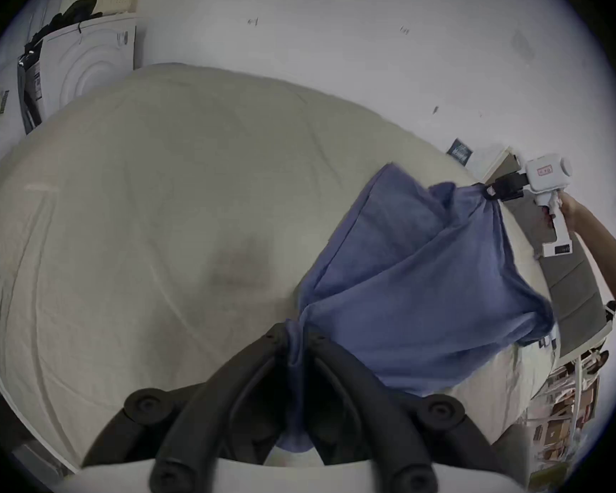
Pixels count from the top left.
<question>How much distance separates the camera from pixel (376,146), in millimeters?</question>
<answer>~423 millimeters</answer>
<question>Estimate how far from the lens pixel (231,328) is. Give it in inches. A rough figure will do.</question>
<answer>~5 inches</answer>
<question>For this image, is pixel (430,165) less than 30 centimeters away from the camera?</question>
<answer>no</answer>
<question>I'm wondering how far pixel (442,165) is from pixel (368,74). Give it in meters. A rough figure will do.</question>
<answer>~0.53 meters</answer>
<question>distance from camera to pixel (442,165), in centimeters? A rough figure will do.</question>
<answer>~64 centimeters</answer>
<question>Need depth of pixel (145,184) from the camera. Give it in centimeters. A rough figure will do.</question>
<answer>~16 centimeters</answer>
